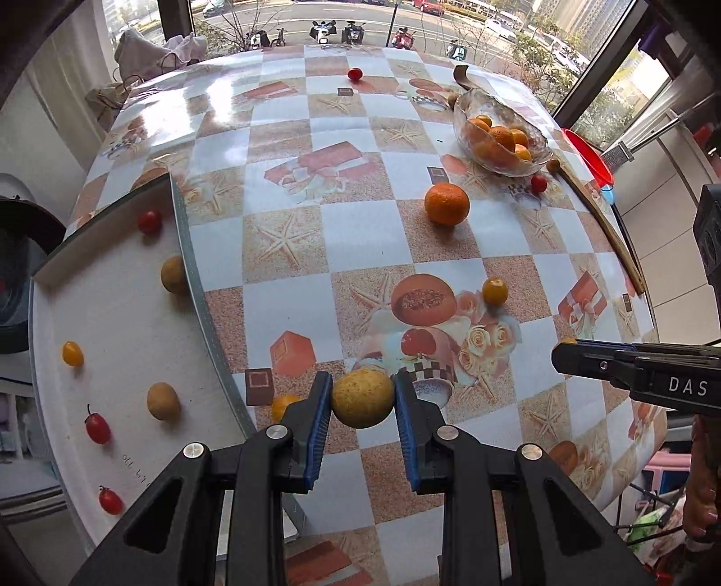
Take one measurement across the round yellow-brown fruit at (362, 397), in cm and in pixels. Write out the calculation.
Actual size ≈ 2.5 cm
Opposite edges: (359, 369), (366, 428)
Size in pixels = √((366 − 359)² + (428 − 369)²) = 59 px
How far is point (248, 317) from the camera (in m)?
0.19
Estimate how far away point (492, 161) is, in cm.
23.9
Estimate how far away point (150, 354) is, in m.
0.16
